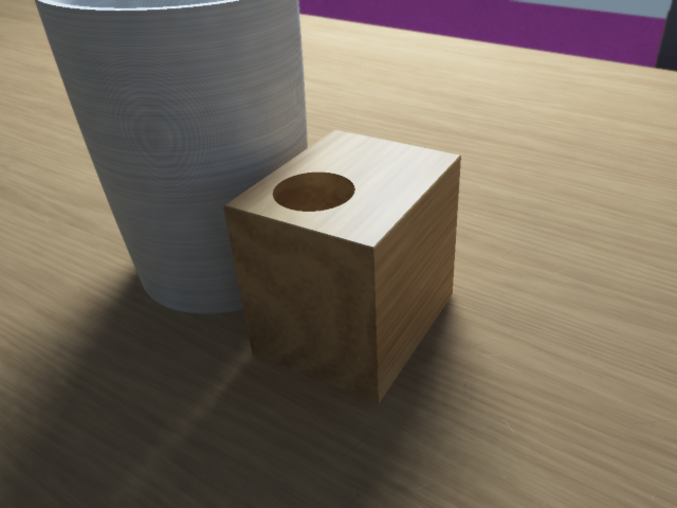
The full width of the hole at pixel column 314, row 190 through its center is 0.032 meters.
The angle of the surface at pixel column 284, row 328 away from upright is 0 degrees.
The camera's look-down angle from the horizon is 35 degrees.
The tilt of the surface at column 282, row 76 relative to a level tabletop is 89 degrees.
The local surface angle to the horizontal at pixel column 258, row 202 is 0 degrees.
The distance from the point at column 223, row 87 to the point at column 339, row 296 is 0.092 meters.
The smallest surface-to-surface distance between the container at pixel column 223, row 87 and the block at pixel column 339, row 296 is 0.008 meters.
